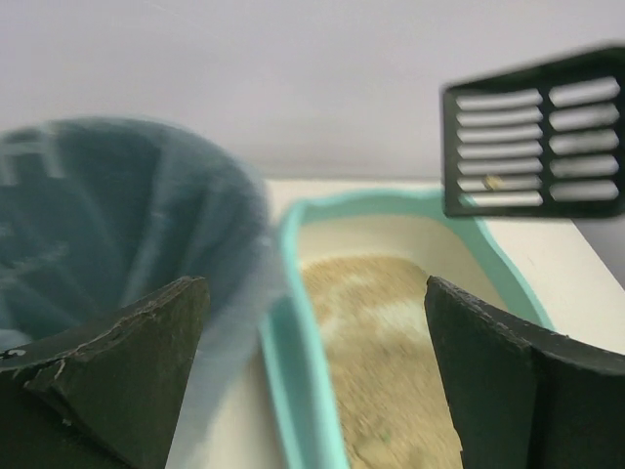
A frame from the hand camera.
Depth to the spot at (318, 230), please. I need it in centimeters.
Maybe 54.5 cm.
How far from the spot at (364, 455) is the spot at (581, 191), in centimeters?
I get 33.5 cm.
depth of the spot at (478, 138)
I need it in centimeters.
26.9 cm.
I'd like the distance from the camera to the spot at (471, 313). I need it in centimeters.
Depth: 10.4 cm.
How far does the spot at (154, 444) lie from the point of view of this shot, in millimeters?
105 mm.
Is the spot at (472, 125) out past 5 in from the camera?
Yes.
